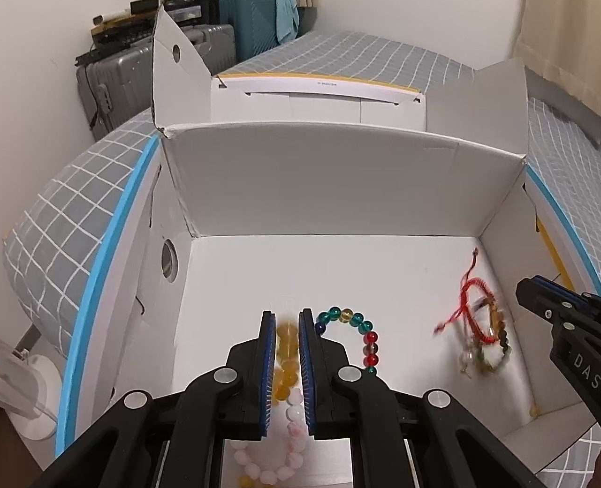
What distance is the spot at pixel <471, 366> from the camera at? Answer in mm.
That's 205 millimetres.

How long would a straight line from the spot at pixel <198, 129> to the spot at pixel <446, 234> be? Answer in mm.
approx 270 millimetres

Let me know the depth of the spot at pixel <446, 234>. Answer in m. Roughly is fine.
It's 0.30 metres away.

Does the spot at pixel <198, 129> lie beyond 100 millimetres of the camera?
Yep

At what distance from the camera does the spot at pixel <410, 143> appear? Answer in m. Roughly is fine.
0.21 metres.

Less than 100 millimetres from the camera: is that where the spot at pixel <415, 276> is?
Nope

